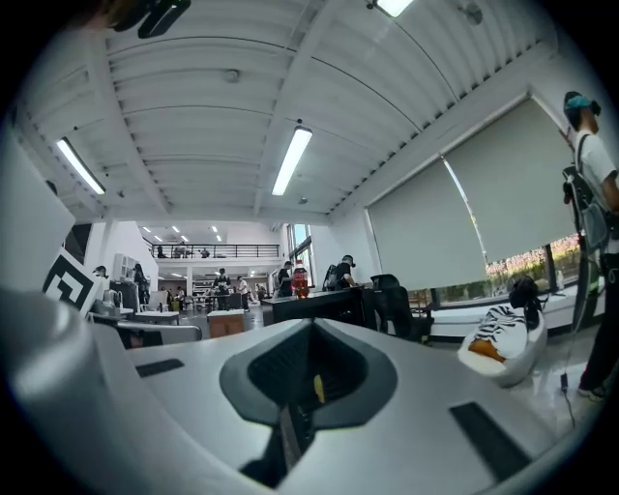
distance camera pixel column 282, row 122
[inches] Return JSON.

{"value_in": 54.3}

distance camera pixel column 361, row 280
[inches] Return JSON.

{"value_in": 113.9}

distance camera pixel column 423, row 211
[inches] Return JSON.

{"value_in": 76.3}

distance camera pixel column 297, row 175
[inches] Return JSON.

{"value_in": 92.3}

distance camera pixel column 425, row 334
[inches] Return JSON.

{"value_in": 47.3}

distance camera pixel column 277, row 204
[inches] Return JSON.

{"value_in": 122.2}

